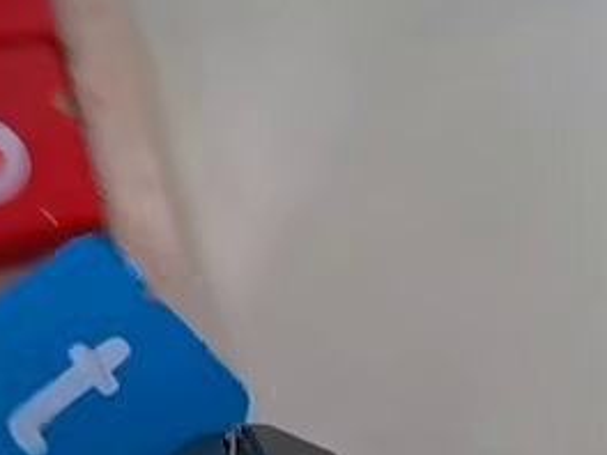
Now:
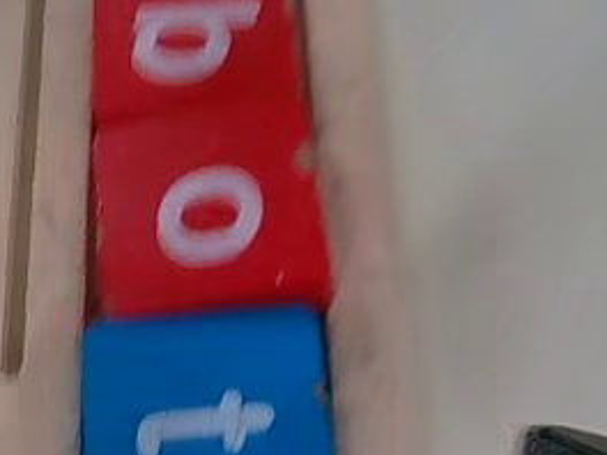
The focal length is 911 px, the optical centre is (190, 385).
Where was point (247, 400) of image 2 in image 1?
moved
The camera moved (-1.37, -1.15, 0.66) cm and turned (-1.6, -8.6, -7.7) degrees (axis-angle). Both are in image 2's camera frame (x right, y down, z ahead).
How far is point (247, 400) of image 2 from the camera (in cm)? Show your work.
Same point in image 1: it moved, so can't triangulate
Estimated depth ~ 10.9 cm
